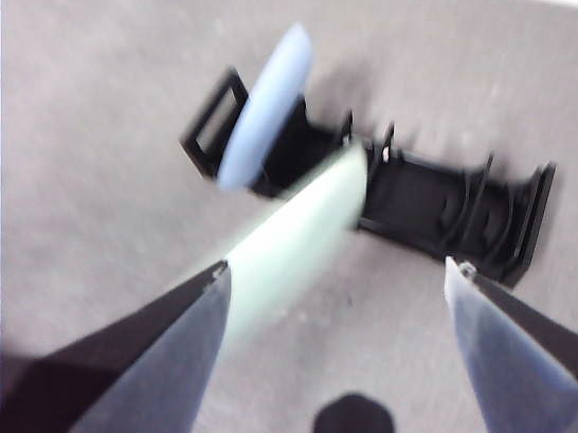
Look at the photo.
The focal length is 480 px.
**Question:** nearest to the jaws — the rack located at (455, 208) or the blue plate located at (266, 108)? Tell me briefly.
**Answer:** Should be the blue plate.

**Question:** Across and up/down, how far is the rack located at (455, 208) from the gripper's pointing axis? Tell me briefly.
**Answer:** Shift 127 mm right and 158 mm down.

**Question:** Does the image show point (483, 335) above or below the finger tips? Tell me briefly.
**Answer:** In the image, point (483, 335) is below the finger tips.

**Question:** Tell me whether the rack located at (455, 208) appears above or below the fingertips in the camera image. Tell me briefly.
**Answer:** The rack located at (455, 208) appears above the fingertips in the camera image.

